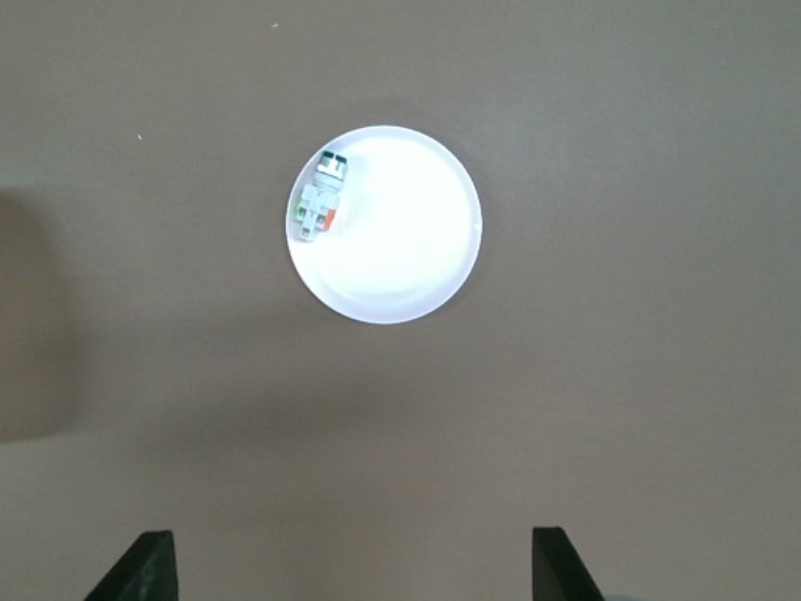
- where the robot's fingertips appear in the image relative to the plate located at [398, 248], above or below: below
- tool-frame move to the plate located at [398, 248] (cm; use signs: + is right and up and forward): (2.0, 8.0, 43.5)
